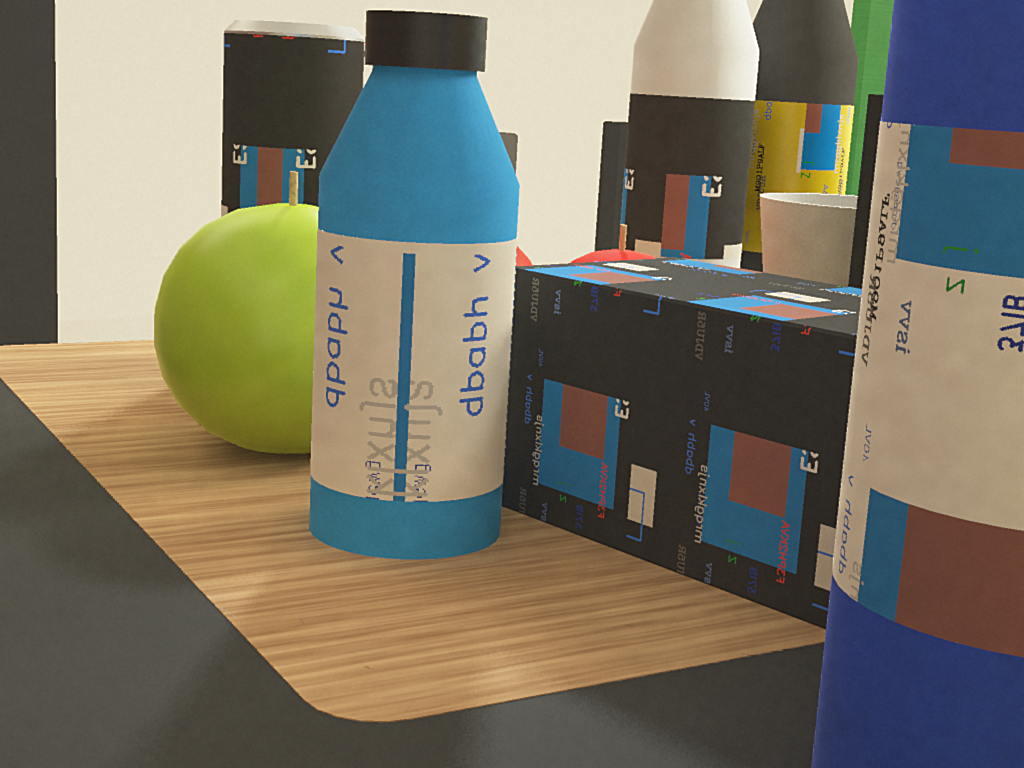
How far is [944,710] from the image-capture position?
0.217 m

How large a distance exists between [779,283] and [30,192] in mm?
1960

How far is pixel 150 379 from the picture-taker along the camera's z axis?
1.779 feet

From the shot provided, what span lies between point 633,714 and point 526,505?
0.126 metres

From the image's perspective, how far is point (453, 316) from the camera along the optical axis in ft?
1.139

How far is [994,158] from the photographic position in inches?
7.94

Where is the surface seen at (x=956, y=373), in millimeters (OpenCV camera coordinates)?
(65, -2, 209)

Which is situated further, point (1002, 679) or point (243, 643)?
point (243, 643)

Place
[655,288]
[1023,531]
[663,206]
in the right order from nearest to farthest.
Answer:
[1023,531] → [655,288] → [663,206]

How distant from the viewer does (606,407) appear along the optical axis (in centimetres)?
37.1

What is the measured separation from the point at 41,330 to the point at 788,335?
2.050 metres

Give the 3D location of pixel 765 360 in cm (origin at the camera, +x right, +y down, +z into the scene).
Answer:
(5.8, -0.5, 33.1)

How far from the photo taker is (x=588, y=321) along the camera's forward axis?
373mm

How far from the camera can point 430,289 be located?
344 millimetres

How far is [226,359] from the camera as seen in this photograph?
16.20 inches

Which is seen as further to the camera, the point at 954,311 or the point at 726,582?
the point at 726,582

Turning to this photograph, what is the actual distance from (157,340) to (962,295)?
0.927 feet

